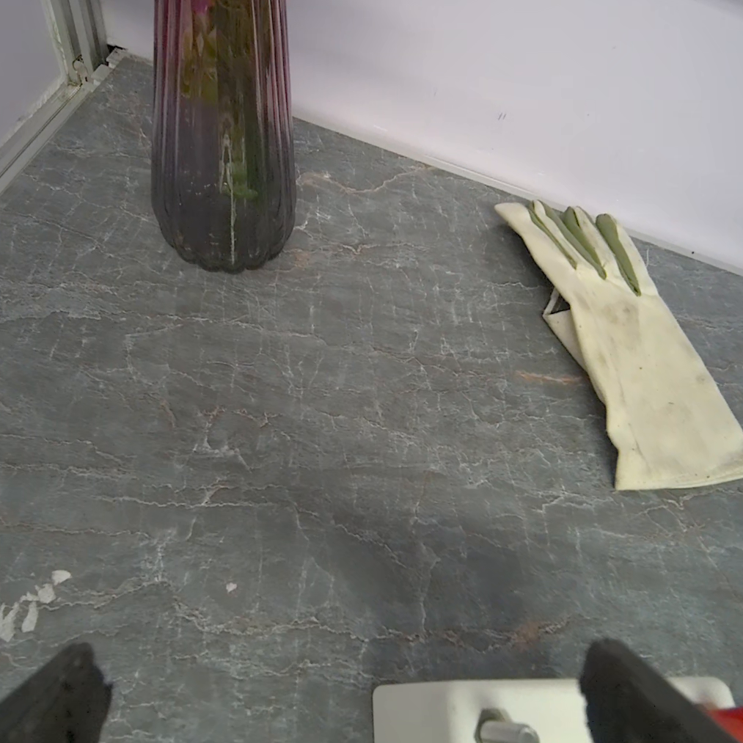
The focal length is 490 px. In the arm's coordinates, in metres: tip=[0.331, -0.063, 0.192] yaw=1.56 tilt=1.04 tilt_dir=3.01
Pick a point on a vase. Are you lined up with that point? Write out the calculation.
Vase: pixel (221, 147)
Spot straight below the gripper: (258, 701)
Gap right in the image ≈ -0.051 m
Gap up in the image ≈ 0.269 m
Image right, in the arm's axes = (cos(yaw), sin(yaw)) = (cos(1.56), sin(1.56)) = (0.011, 1.000)
Image up, in the arm's axes = (-sin(yaw), cos(yaw)) = (-1.000, 0.011)
Move = gap right × image right + gap up × image up = -0.051 × (0.011, 1.000) + 0.269 × (-1.000, 0.011) = (-0.270, -0.048) m
Goal = tip + move = (0.331, -0.063) + (-0.270, -0.048) = (0.061, -0.111) m
Distance to move = √((-0.270)² + (-0.048)²) = 0.274 m
Lined up (within 0.02 m)? 0.274 ≥ 0.02, so no
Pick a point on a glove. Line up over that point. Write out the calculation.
Glove: pixel (675, 433)
Spot straight below the gripper: (258, 701)
Gap right in the image ≈ 0.290 m
Gap up in the image ≈ 0.160 m
Image right, in the arm's axes = (cos(yaw), sin(yaw)) = (cos(1.56), sin(1.56)) = (0.011, 1.000)
Image up, in the arm's axes = (-sin(yaw), cos(yaw)) = (-1.000, 0.011)
Move = gap right × image right + gap up × image up = 0.290 × (0.011, 1.000) + 0.160 × (-1.000, 0.011) = (-0.157, 0.292) m
Goal = tip + move = (0.331, -0.063) + (-0.157, 0.292) = (0.174, 0.229) m
Distance to move = √((-0.157)² + 0.292²) = 0.332 m
Lined up already (within 0.02 m)? 0.332 ≥ 0.02, so no
